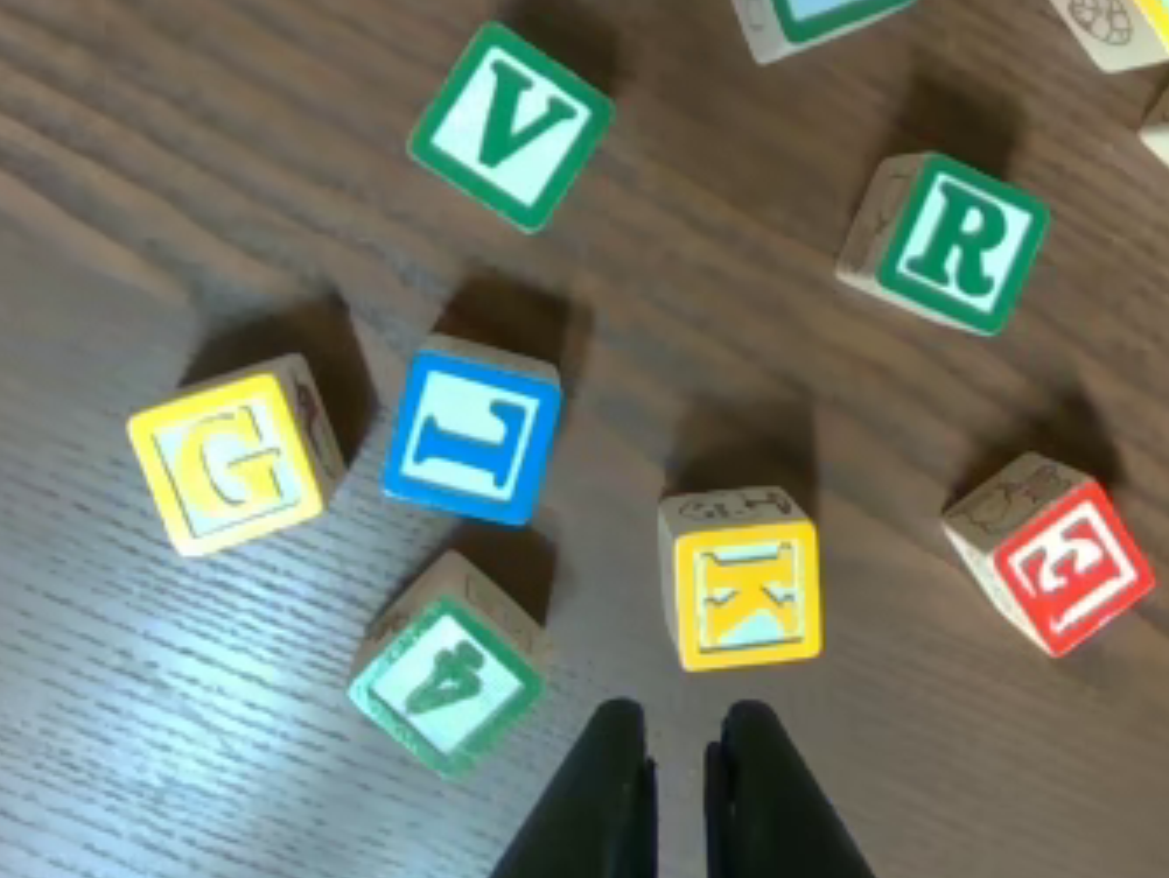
Input: Which is horizontally closer to the left edge of the image, the butterfly cube at (449, 659) or the yellow-faced cube at (740, 540)?
Output: the butterfly cube
Input: If the image is rotated 180 degrees, which side of the butterfly cube at (449, 659) does the yellow-faced cube at (740, 540) end up on: left or right?
Output: left
